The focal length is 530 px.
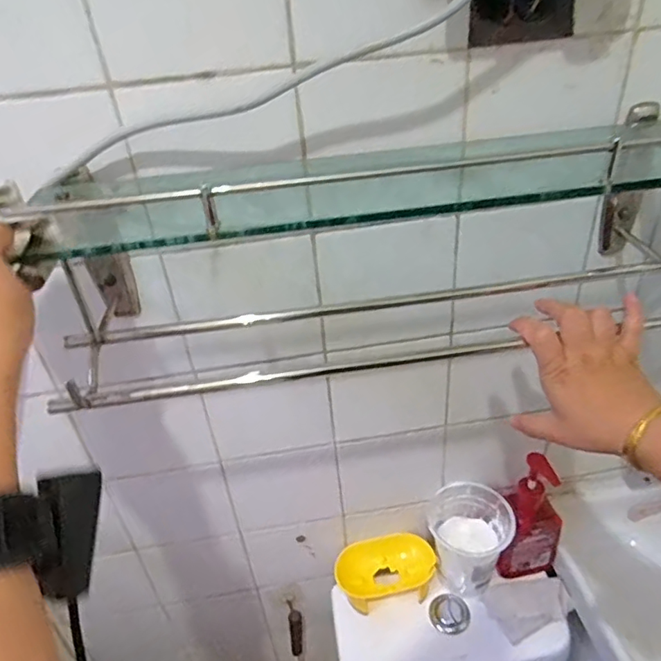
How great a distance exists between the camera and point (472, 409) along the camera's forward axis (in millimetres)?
719

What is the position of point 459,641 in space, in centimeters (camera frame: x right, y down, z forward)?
(19.0, 46.1, 78.5)

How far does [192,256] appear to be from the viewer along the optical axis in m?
0.54

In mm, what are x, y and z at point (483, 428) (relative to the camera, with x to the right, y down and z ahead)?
(215, 138, 747)

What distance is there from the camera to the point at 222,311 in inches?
22.92

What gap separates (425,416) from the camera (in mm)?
723

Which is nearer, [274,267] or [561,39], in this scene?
[561,39]

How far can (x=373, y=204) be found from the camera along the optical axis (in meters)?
0.54

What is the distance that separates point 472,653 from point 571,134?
716mm

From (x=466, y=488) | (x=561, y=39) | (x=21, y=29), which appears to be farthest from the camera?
(x=466, y=488)

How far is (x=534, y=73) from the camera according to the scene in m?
0.49

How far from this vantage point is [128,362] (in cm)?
61.6

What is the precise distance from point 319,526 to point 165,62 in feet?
2.17

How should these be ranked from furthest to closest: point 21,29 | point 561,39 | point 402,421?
point 402,421
point 561,39
point 21,29

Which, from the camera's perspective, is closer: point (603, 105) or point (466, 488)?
point (603, 105)

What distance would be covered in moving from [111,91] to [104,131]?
3.4cm

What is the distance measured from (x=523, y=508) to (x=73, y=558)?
2.155ft

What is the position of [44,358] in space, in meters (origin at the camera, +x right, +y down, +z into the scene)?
(-0.317, 0.031, 0.588)

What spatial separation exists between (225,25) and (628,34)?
14.06 inches

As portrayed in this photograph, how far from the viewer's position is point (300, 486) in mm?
766

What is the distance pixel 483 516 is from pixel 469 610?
0.460ft

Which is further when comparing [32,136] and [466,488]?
[466,488]

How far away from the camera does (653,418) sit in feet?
1.29
